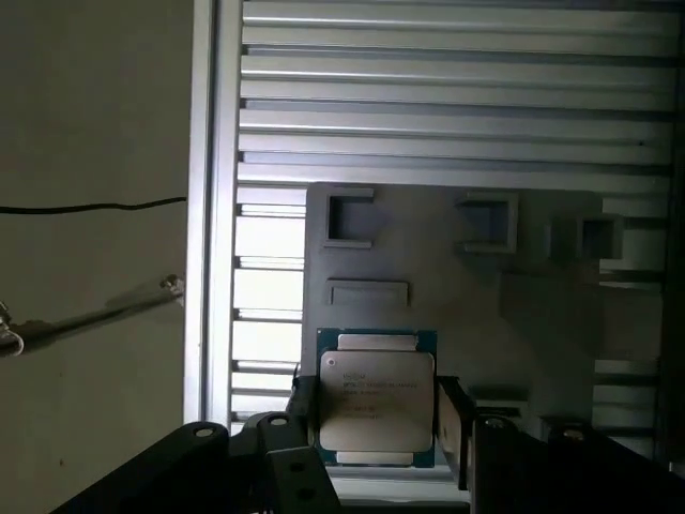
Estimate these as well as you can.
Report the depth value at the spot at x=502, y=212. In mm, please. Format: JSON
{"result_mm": 282}
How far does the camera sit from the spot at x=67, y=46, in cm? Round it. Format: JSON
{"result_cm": 113}
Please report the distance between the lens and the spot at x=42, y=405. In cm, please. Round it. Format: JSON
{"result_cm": 117}
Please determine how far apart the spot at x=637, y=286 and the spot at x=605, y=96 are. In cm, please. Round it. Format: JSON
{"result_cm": 14}
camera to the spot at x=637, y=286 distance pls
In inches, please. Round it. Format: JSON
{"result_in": 12}
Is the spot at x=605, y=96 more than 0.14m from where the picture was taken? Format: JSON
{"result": true}
